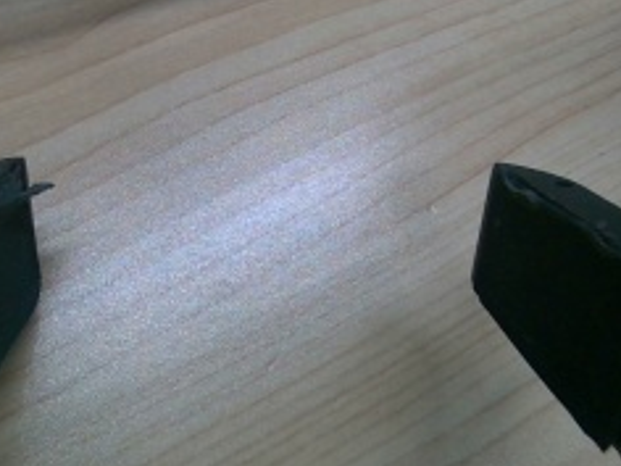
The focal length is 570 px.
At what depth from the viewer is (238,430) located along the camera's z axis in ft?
0.331

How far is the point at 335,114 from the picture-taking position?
0.136 metres

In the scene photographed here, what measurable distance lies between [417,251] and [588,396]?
0.160 feet

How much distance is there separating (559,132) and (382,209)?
0.187 ft

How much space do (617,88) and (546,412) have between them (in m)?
0.096

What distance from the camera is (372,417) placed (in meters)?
0.109

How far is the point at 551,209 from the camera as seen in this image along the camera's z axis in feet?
0.270

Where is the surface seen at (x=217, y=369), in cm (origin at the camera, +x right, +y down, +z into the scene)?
(-1.7, 2.5, 10.4)

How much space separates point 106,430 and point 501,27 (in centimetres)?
14.5

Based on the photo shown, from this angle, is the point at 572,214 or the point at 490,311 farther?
the point at 490,311

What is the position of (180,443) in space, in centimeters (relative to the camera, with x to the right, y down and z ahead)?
(-2.2, 3.6, 9.7)

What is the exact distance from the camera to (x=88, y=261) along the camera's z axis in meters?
0.104

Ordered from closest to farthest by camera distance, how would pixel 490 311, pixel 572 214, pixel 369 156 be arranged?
pixel 572 214 < pixel 490 311 < pixel 369 156

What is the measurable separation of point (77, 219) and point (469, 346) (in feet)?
0.269

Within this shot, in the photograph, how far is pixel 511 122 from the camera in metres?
0.151

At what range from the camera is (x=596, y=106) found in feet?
0.533

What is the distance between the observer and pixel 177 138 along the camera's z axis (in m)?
0.120

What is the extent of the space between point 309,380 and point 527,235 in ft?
0.151

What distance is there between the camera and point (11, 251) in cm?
7.8

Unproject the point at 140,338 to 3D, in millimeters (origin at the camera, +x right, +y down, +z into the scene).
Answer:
(-31, 19, 102)

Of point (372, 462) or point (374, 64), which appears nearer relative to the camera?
point (372, 462)

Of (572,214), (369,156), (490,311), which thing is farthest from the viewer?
(369,156)

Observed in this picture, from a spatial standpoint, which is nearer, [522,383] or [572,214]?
[572,214]
